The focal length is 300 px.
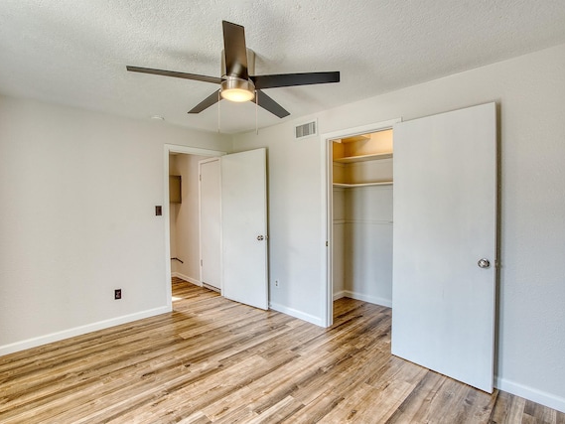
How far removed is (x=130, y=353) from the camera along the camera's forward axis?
2728mm

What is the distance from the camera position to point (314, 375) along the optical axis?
237 cm

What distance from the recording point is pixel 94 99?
9.21 feet

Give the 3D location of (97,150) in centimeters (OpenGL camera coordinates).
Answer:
(-199, 66, -319)

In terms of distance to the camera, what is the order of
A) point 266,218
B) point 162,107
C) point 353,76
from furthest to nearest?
1. point 266,218
2. point 162,107
3. point 353,76

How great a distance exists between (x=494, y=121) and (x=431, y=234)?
921 millimetres

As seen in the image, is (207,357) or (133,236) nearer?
(207,357)

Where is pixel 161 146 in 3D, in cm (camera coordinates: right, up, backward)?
(-150, 81, -367)

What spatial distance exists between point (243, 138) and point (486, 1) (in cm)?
312

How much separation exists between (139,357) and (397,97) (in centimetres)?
328

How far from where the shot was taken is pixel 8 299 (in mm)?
2707

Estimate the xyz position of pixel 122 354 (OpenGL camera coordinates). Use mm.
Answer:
(-1455, -1300, -2692)

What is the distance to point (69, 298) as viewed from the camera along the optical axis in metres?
3.03

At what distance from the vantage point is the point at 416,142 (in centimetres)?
250

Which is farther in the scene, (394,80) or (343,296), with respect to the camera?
(343,296)

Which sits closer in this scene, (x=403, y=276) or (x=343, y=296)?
(x=403, y=276)

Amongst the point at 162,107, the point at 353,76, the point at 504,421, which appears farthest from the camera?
the point at 162,107

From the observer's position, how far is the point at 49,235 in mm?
2908

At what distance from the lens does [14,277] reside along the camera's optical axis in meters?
2.73

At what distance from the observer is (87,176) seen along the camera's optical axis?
3125 millimetres

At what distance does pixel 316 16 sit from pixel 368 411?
2.44 m

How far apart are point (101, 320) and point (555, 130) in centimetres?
434

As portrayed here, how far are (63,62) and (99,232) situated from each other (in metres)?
1.77
